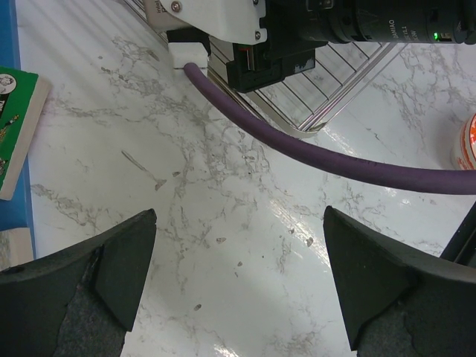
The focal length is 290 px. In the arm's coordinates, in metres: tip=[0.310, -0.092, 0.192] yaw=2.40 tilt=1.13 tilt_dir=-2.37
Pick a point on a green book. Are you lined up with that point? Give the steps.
Green book: at (24, 89)
Going straight down, the gripper lands at: (222, 236)
Error right in the picture: about -0.203 m
Error up in the picture: about 0.141 m
Picture right, in the arm's axes = (cos(yaw), sin(yaw)) = (cos(2.40), sin(2.40)) = (-0.737, 0.675)
Picture up, in the arm's axes = (-sin(yaw), cos(yaw)) = (-0.675, -0.737)
Move = error right * picture right + error up * picture up = -0.203 * (-0.737, 0.675) + 0.141 * (-0.675, -0.737) = (0.054, -0.241) m
Goal = tip + move = (0.310, -0.092) + (0.054, -0.241) = (0.364, -0.333) m
Distance to move = sqrt(0.054^2 + (-0.241)^2) = 0.247 m
Lined up (within 0.02 m)? 0.247 >= 0.02, so no
